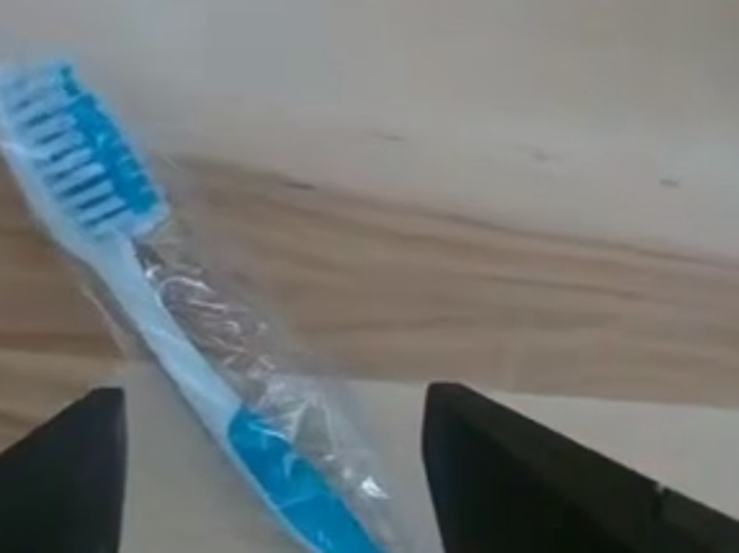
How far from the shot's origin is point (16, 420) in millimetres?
129

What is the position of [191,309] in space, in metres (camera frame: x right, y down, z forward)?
(-0.030, 0.006, 0.138)

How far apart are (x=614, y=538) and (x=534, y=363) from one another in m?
0.095

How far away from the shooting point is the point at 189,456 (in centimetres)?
14.2

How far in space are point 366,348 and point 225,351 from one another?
1.02 inches

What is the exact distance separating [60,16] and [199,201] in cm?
3.7

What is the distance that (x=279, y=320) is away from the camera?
144 mm

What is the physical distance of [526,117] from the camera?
0.513ft

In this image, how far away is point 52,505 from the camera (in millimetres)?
68

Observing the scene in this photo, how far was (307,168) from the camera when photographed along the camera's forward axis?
0.466 ft

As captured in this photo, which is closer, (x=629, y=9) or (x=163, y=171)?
(x=163, y=171)

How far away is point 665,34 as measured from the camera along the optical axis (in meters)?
0.165

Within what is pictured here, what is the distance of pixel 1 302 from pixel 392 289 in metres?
0.067

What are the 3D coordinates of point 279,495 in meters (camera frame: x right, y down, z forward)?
(-0.015, 0.036, 0.138)

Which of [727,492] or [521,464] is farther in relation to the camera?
[727,492]

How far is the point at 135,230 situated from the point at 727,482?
134 millimetres

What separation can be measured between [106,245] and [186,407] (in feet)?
0.106

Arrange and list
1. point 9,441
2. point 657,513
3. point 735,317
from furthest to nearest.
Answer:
point 735,317 > point 9,441 > point 657,513

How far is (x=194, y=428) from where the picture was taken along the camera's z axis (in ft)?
0.463

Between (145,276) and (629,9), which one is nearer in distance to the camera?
(145,276)

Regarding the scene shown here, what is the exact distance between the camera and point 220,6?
132 millimetres

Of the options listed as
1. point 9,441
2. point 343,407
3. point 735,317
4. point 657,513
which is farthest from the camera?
point 735,317

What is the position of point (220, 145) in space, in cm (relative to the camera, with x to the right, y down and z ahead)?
(-2.5, -2.2, 13.6)
